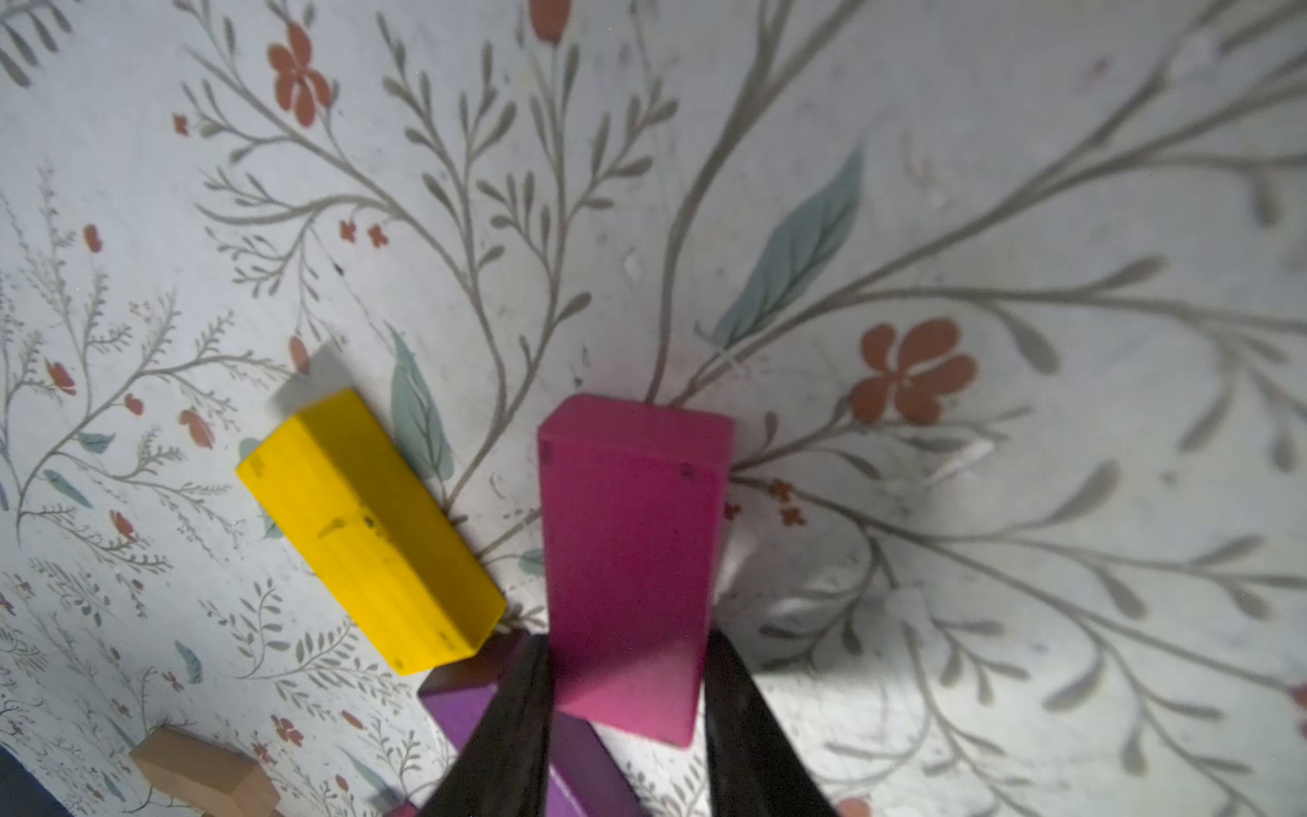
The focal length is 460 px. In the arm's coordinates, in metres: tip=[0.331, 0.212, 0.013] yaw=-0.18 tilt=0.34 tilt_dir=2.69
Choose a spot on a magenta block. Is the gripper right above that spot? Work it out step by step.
Magenta block: at (633, 461)
Where the gripper would land: (635, 661)
Offset right in the picture ~ 0.002 m
Offset up in the picture ~ 0.049 m
Picture right, in the arm's axes = (cos(yaw), sin(yaw)) = (cos(-0.18), sin(-0.18)) = (0.984, -0.179)
Picture up, in the arm's axes = (-sin(yaw), cos(yaw)) = (0.179, 0.984)
Move = offset right * picture right + offset up * picture up = 0.002 * (0.984, -0.179) + 0.049 * (0.179, 0.984) = (0.011, 0.048) m
Target = tip + move = (0.331, 0.212) + (0.011, 0.048) = (0.342, 0.260) m
Distance to move = sqrt(0.011**2 + 0.048**2) = 0.049 m
Lined up (within 0.02 m)? 0.049 >= 0.02, so no
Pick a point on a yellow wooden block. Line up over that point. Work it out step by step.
Yellow wooden block: at (329, 478)
Where the gripper would land: (635, 661)
Offset right in the picture ~ -0.060 m
Offset up in the picture ~ 0.035 m
Picture right, in the arm's axes = (cos(yaw), sin(yaw)) = (cos(-0.18), sin(-0.18)) = (0.984, -0.179)
Picture up, in the arm's axes = (-sin(yaw), cos(yaw)) = (0.179, 0.984)
Move = offset right * picture right + offset up * picture up = -0.060 * (0.984, -0.179) + 0.035 * (0.179, 0.984) = (-0.053, 0.045) m
Target = tip + move = (0.331, 0.212) + (-0.053, 0.045) = (0.278, 0.257) m
Distance to move = sqrt((-0.053)**2 + 0.045**2) = 0.070 m
Lined up to begin with (within 0.02 m)? 0.070 >= 0.02, so no
